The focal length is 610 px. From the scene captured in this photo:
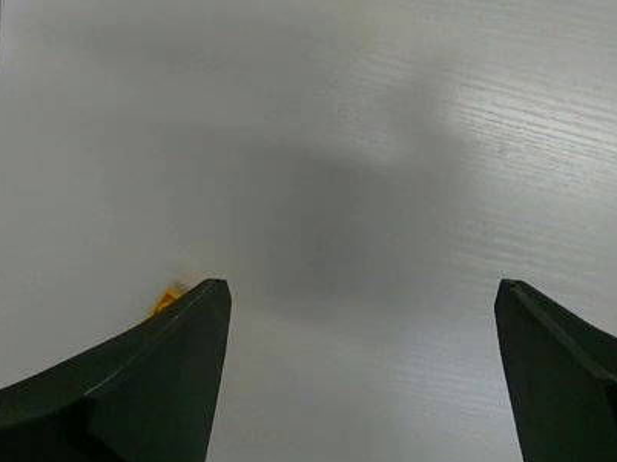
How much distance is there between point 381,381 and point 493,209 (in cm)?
10.7

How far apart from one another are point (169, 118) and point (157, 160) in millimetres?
22

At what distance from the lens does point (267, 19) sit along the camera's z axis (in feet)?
0.956

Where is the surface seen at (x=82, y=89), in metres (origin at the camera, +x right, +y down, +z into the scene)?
(-0.114, -0.072, 0.315)

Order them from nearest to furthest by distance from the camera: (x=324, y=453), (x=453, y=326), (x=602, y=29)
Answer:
(x=602, y=29) → (x=453, y=326) → (x=324, y=453)

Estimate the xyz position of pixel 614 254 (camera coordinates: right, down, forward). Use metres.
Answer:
(0.150, 0.012, 0.283)

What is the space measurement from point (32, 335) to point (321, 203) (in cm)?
17.7

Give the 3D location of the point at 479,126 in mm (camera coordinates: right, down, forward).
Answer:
(83, -50, 283)

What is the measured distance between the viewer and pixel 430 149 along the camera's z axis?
0.289 meters

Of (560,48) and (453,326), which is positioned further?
(453,326)

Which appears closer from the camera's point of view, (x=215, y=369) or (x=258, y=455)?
(x=215, y=369)

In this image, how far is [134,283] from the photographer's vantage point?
33.1 centimetres

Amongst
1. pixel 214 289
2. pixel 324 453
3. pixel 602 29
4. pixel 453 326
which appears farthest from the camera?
pixel 324 453

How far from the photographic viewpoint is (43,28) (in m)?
0.313

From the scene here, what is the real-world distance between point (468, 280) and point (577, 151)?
0.082 metres

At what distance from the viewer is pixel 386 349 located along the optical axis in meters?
0.314

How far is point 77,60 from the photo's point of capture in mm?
313

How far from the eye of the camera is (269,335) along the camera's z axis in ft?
1.062

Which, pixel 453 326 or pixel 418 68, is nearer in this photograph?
pixel 418 68

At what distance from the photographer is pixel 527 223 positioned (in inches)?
11.33

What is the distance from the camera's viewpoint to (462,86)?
28.1cm

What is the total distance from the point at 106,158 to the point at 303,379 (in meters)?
0.154

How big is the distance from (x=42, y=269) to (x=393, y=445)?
21.0 centimetres
